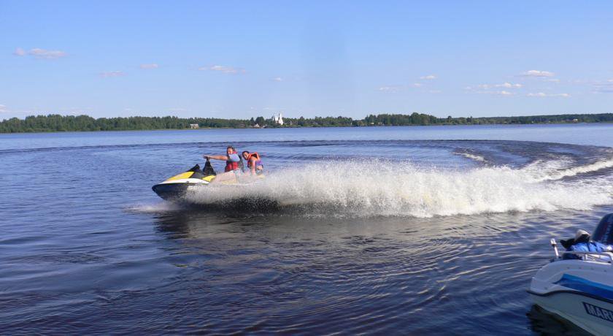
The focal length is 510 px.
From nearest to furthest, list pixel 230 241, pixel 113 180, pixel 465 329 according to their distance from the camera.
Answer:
pixel 465 329, pixel 230 241, pixel 113 180

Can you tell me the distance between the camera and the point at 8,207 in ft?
53.4

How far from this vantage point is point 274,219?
1360cm

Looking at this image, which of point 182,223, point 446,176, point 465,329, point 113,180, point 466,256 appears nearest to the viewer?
point 465,329

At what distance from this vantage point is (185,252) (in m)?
10.0

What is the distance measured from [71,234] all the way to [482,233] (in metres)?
9.32

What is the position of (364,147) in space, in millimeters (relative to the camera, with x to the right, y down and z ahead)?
(5869, -2030, 51438)

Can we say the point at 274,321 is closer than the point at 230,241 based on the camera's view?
Yes

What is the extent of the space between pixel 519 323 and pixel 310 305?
264 centimetres

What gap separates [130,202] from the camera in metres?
17.2

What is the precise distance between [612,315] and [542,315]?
4.04 feet

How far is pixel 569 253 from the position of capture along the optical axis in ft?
19.9

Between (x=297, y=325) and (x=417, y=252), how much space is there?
13.1 feet

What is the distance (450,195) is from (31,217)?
467 inches

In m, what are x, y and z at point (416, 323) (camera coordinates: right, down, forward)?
(1.36, 1.92, 6.28)

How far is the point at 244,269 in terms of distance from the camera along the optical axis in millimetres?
8648

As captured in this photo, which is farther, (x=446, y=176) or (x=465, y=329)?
(x=446, y=176)

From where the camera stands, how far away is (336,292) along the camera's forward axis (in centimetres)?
742

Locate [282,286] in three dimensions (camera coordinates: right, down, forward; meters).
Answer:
(-0.37, 1.80, 7.71)

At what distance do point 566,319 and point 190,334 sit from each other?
4.53 meters

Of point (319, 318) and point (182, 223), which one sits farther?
point (182, 223)

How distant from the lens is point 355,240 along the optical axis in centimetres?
1064

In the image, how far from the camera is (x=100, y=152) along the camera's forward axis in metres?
52.3
